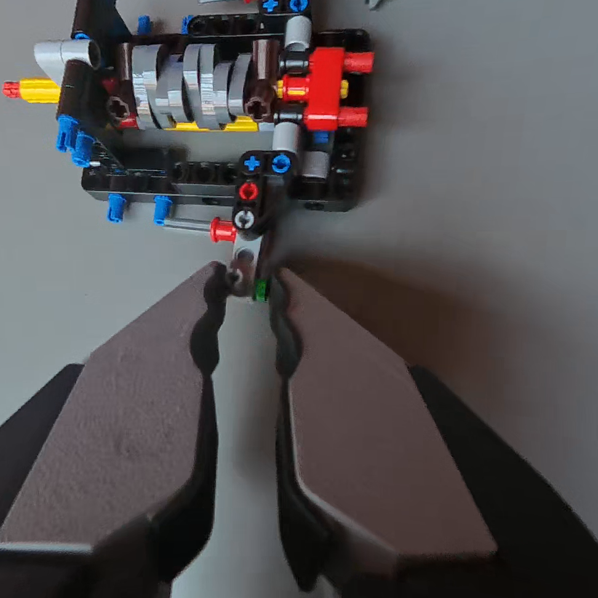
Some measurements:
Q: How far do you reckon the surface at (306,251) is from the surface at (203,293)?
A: 51 mm
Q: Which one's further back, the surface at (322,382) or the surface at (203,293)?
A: The surface at (203,293)
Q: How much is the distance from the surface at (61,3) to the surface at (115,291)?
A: 112 mm
